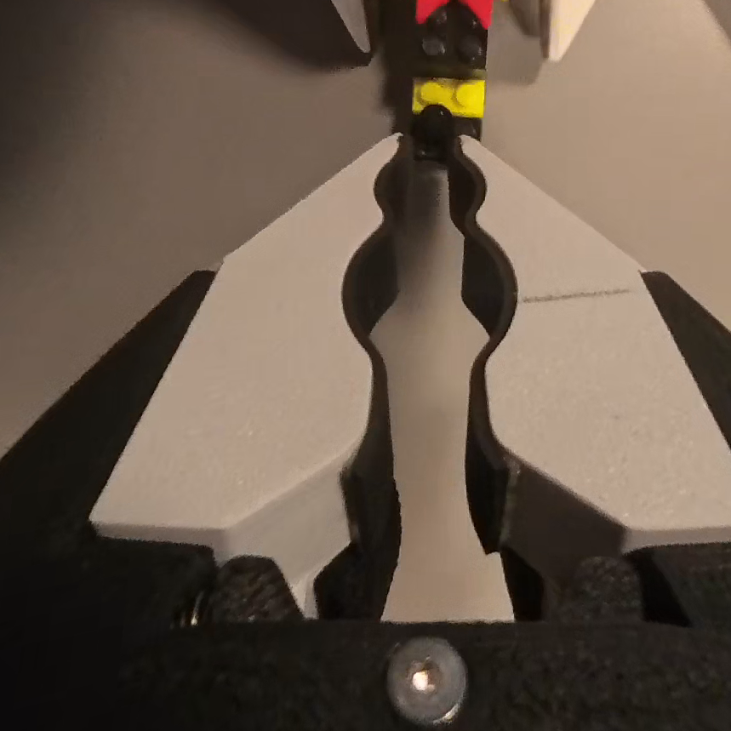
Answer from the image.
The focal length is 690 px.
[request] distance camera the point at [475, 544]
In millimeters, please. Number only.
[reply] 178
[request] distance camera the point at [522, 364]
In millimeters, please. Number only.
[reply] 82
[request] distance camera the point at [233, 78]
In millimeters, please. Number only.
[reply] 155
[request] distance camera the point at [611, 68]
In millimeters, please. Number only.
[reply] 145
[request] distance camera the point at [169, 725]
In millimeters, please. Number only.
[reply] 57
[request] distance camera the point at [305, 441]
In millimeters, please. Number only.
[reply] 78
